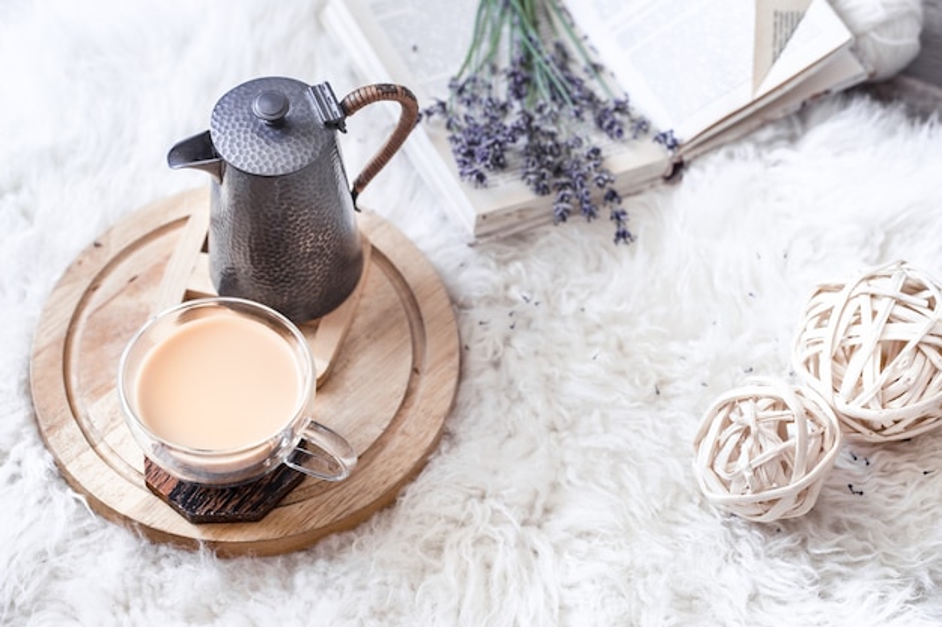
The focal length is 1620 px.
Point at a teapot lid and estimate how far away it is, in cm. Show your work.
Pixel: (274, 125)
Opposite edges: (211, 136), (342, 112)
Apparent span = sqrt((342 - 211)**2 + (136 - 112)**2) = 133 px
True span ~ 8.2 cm
Depth = focal length * true span / apparent span = 1620 * 8.2 / 133 = 99.9 cm
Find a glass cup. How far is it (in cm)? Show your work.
Pixel: (226, 394)
Opposite edges: (130, 343), (355, 463)
Apparent span = sqrt((355 - 130)**2 + (463 - 343)**2) = 255 px
True span ~ 16.3 cm
Depth = focal length * true span / apparent span = 1620 * 16.3 / 255 = 103.6 cm
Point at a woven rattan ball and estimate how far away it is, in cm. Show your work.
Pixel: (766, 450)
Opposite edges: (704, 495), (826, 403)
Apparent span = sqrt((826 - 704)**2 + (495 - 403)**2) = 153 px
True span ~ 9.5 cm
Depth = focal length * true span / apparent span = 1620 * 9.5 / 153 = 100.6 cm
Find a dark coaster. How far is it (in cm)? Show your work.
Pixel: (221, 496)
Opposite edges: (148, 487), (292, 489)
Apparent span = sqrt((292 - 148)**2 + (489 - 487)**2) = 144 px
True span ~ 9.2 cm
Depth = focal length * true span / apparent span = 1620 * 9.2 / 144 = 103.5 cm
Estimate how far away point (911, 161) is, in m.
1.204
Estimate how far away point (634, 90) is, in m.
1.266
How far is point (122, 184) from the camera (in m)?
1.204
